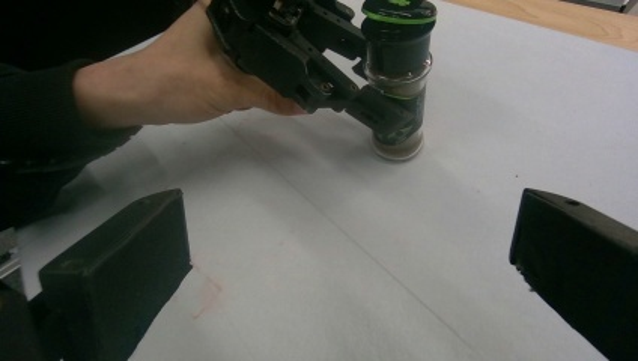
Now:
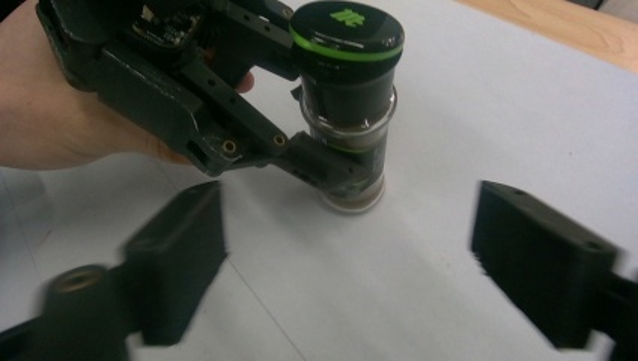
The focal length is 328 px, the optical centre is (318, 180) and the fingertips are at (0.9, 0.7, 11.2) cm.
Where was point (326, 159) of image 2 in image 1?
[384, 103]
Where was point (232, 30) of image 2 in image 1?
[316, 22]
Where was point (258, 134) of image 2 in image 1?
[340, 83]
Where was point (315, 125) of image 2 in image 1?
[375, 80]
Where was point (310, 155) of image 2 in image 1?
[373, 99]
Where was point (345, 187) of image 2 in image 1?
[395, 133]
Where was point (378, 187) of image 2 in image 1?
[418, 138]
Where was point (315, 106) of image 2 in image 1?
[375, 65]
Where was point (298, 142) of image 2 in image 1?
[366, 90]
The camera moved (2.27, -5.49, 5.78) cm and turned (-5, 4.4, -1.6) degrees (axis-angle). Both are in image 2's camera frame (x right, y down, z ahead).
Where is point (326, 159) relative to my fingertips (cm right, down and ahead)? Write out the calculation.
In image 1: (384, 103)
Lens distortion: small
Corrected for the turn = (384, 103) rotated by (5, -4.4, 1.6) degrees = (362, 75)
Parallax in y = 75 - 159 = -84 px
Pixels from centre = 75 - 180 = -105 px
Depth = (focal length × move down - pixels from centre × move ahead) / parallax = (328 × (-5.49) - (-105) × 5.78) / (-84) = (-1800.72 - (-606.9)) / (-84) = -1193.82 / (-84) = 14.2 cm
Right of the camera = (x - centre x) × depth / focal length = (326 - 318) × 14.2 / 328 = 0.3 cm
Down from the camera = (y - centre y) × depth / focal length = (159 - 180) × 14.2 / 328 = -0.9 cm
From the fingertips = (right, down, depth) - fingertips = (0.3, -0.9, 14.2) - (0.9, 0.7, 11.2) = (-0.6, -1.6, 3.0) cm
Between the fingers? no
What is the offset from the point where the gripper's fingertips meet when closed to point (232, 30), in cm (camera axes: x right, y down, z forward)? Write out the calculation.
In image 1: (316, 22)
Lens distortion: small
Corrected for the turn = (316, 22) rotated by (5, -4.4, 1.6) degrees = (295, -16)
Parallax in x = 295 - 232 = 63 px
Pixels from centre = 295 - 318 = -23 px
Depth = (focal length × move right - pixels from centre × move ahead) / parallax = (328 × 2.27 - (-23) × 5.78) / 63 = (744.56 - (-132.94)) / 63 = 877.5 / 63 = 13.9 cm
Right of the camera = (x - centre x) × depth / focal length = (232 - 318) × 13.9 / 328 = -3.6 cm
Down from the camera = (y - centre y) × depth / focal length = (30 - 180) × 13.9 / 328 = -6.4 cm
From the fingertips = (right, down, depth) - fingertips = (-3.6, -6.4, 13.9) - (0.9, 0.7, 11.2) = (-4.5, -7.1, 2.7) cm
Between the fingers? no
